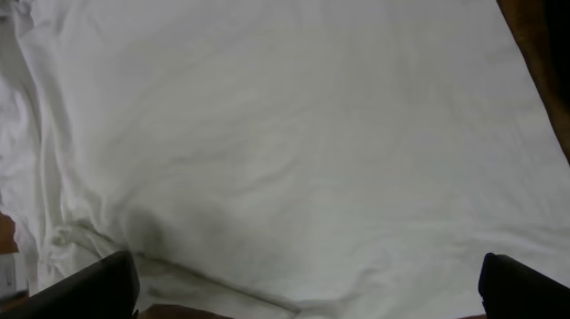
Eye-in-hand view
In the direction the fingers point, how far is the white fabric at [265, 118] ahead of the jaws? No need to be exact.
25cm
State whether the white fabric at [265, 118] appears left or right of the gripper.
left
